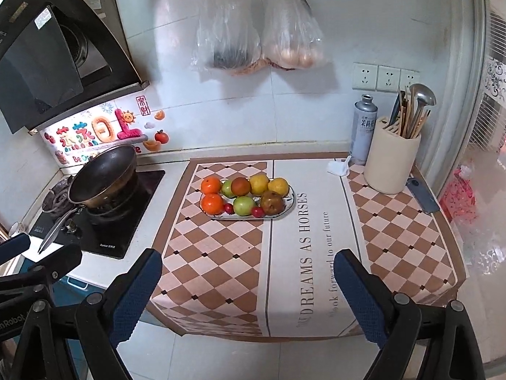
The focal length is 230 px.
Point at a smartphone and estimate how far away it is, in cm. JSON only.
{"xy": [423, 194], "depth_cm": 57.1}
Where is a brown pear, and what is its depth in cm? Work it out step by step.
Location: (272, 202)
Edge pixels: (264, 192), (279, 213)
Apparent span = sqrt((279 - 264)^2 + (213 - 192)^2) = 26 px
Actual span: about 6.7 cm
Distance = focal length * actual span / apparent span = 230 * 6.7 / 26 = 59.3 cm
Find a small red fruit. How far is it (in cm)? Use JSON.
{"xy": [229, 209], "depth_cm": 63.0}
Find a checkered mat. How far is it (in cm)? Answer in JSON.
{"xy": [212, 262], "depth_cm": 54.1}
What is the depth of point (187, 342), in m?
1.012
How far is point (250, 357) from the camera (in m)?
0.924
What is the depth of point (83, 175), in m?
0.716
